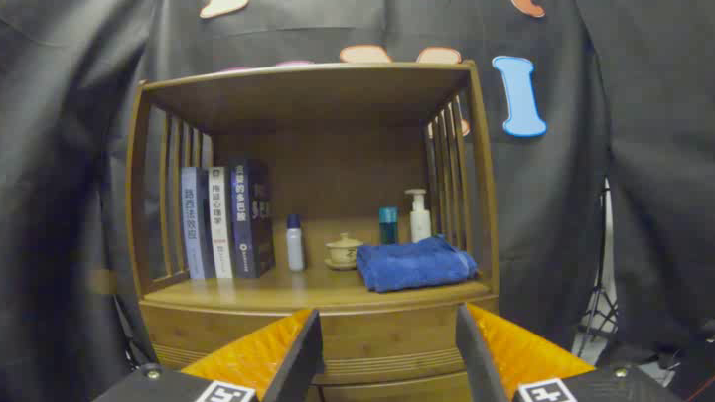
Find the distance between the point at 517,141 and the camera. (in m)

Around 0.890 m.

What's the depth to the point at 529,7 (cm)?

Around 91.3 cm.

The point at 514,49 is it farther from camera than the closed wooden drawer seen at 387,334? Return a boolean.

True

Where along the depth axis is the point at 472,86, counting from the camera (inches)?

Around 18.5 in.

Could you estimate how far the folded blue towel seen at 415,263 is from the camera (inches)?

Around 18.7 in.

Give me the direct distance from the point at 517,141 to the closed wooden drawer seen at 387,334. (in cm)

Around 78.1 cm.

